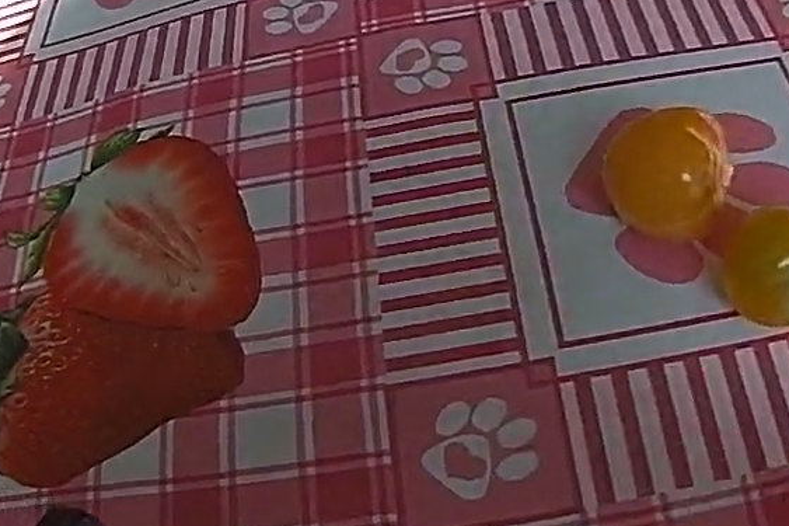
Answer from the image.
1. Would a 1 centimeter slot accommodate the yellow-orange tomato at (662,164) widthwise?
no
